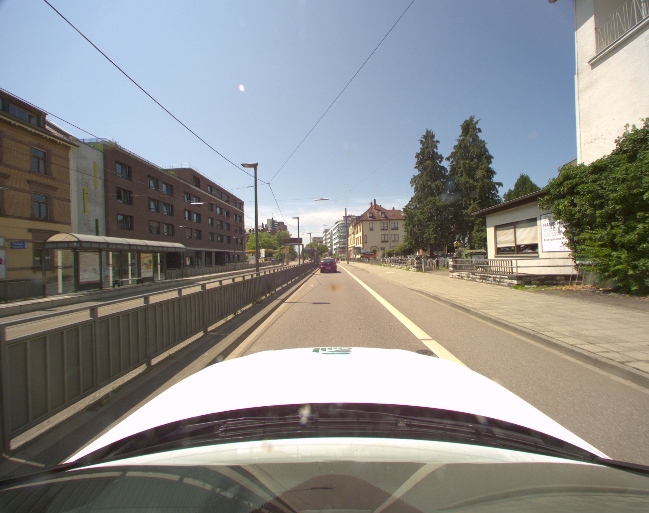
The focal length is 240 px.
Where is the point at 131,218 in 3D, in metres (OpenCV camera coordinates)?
(-23.25, -4.30, 28.53)

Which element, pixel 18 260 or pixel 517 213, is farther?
pixel 18 260

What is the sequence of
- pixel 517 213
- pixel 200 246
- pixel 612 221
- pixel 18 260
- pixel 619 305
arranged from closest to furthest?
pixel 619 305, pixel 612 221, pixel 517 213, pixel 18 260, pixel 200 246

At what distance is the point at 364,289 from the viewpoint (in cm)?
1088

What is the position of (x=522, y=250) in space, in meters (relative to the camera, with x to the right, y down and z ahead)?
(9.17, -0.22, 11.53)

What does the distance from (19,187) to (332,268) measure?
81.8 ft

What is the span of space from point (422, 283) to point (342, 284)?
407 cm

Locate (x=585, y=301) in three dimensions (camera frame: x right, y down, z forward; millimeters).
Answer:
(6619, 1191, 6268)

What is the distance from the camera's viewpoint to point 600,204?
7137 mm

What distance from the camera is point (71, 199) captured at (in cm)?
2203

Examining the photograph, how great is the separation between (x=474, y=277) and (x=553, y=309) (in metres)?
5.79

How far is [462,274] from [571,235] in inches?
187

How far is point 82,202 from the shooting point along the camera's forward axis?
75.8ft

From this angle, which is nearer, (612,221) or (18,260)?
(612,221)

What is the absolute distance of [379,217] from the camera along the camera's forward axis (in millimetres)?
68070

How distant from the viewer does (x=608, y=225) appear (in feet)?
22.9

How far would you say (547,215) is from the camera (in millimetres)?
9497

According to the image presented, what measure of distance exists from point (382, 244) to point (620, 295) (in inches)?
2415

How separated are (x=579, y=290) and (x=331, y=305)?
7597 millimetres

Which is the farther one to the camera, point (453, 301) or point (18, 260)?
point (18, 260)

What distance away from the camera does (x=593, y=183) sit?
728 centimetres

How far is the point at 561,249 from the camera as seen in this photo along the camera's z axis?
9021mm

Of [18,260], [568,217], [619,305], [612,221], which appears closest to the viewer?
[619,305]
